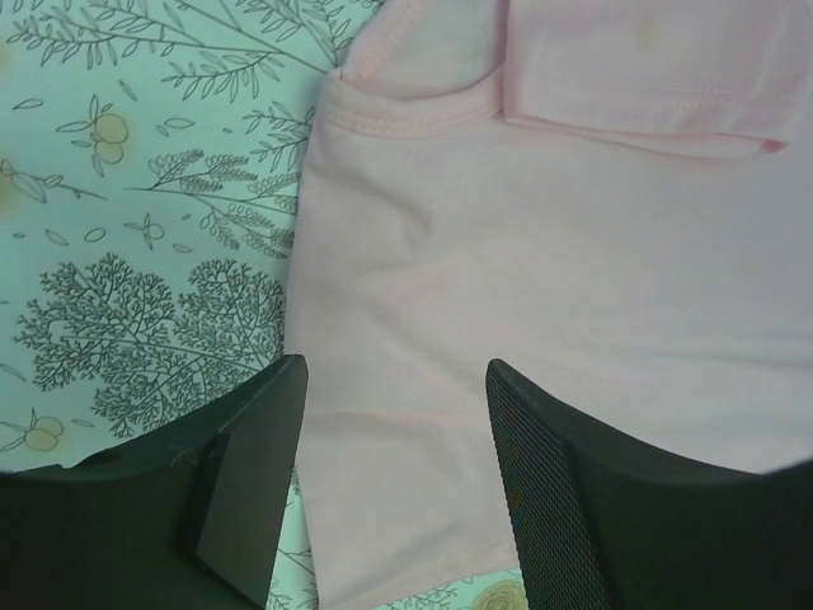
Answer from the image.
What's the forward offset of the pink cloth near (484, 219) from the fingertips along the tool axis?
0.088 metres
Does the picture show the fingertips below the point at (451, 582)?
No
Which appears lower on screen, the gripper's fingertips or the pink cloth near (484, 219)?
The gripper's fingertips
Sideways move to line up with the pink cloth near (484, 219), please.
Right by 0.039 metres
